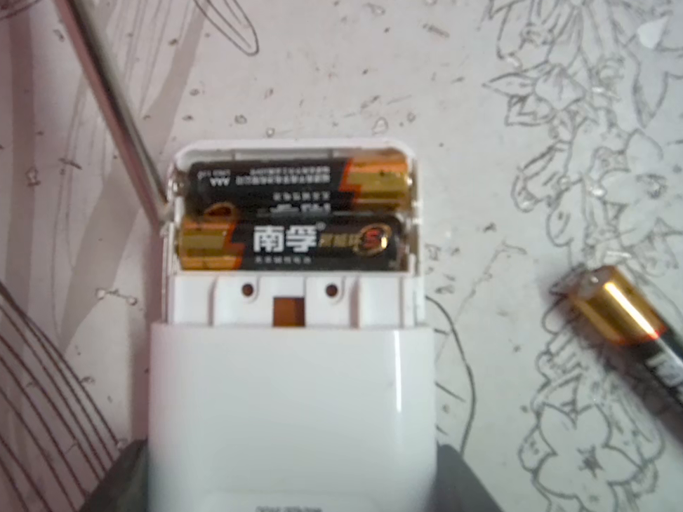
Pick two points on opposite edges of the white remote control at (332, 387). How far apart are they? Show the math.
Real span ≈ 5.2 cm
Opposite edges: (149, 387), (434, 387)
Span in the image = 434 - 149 = 285 px
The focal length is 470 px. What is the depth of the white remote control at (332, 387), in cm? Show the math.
Depth = focal length · real span / span in the image = 470 · 5.2 / 285 = 8.6 cm
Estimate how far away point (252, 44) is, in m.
0.110
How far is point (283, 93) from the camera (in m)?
0.108
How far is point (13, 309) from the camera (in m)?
0.109
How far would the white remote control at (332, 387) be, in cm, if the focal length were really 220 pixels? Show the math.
Depth = focal length · real span / span in the image = 220 · 5.2 / 285 = 4.0 cm
